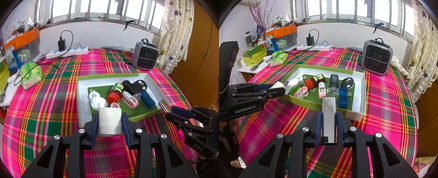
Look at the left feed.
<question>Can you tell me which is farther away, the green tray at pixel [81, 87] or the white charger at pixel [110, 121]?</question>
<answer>the green tray</answer>
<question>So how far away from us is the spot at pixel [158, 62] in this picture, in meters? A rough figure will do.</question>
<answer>0.56 meters</answer>
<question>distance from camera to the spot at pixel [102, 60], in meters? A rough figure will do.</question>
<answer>0.38 meters</answer>
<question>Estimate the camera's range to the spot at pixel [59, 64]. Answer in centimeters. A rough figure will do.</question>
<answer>33 centimeters</answer>
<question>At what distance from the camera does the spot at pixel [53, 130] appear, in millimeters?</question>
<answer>145 millimeters</answer>
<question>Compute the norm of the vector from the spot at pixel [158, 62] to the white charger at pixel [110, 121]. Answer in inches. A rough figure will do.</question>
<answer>26 inches</answer>
